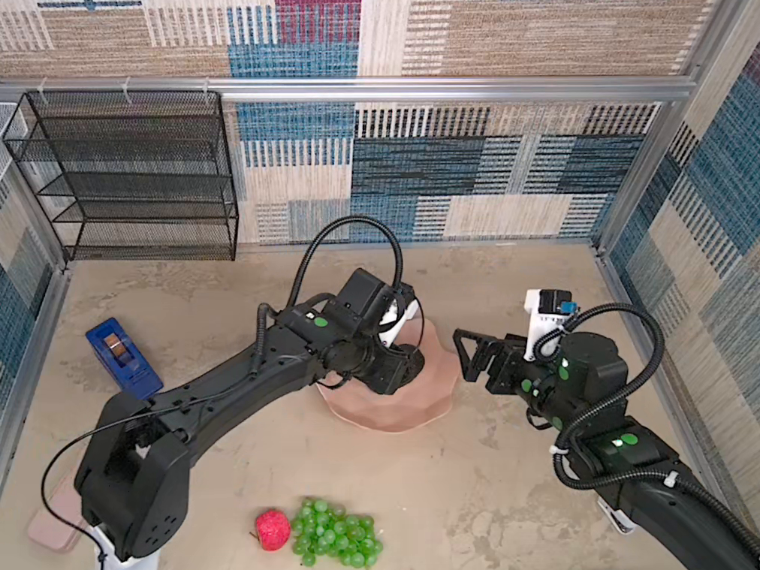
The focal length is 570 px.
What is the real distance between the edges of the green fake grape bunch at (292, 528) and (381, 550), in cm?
13.1
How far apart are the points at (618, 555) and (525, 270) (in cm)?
56.9
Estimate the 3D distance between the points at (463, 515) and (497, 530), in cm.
5.3
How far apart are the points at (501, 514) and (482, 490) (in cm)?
4.3
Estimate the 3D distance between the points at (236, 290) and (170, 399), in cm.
64.5
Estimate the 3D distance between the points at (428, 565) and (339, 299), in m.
0.429
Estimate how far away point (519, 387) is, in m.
0.710
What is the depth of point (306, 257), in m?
0.746
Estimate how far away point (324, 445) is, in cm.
94.5
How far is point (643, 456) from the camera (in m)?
0.574
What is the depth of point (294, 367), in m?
0.587
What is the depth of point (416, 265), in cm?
120.1
